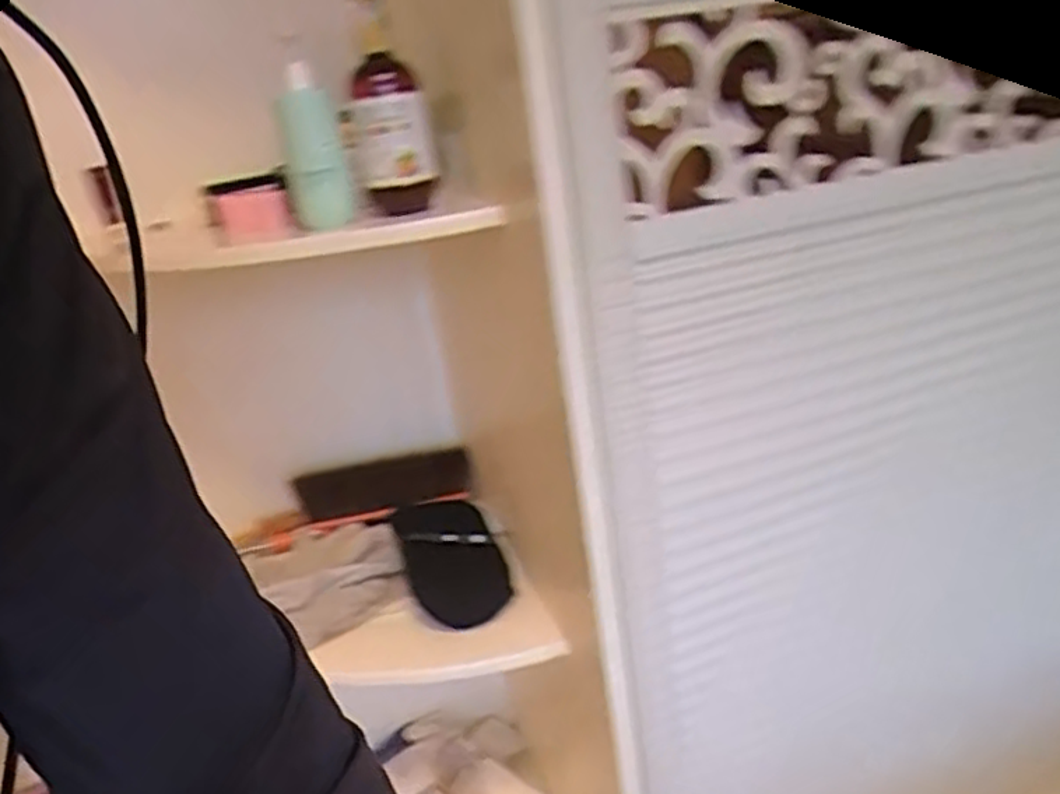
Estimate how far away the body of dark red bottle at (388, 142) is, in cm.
83.6
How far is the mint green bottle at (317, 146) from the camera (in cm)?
86.2
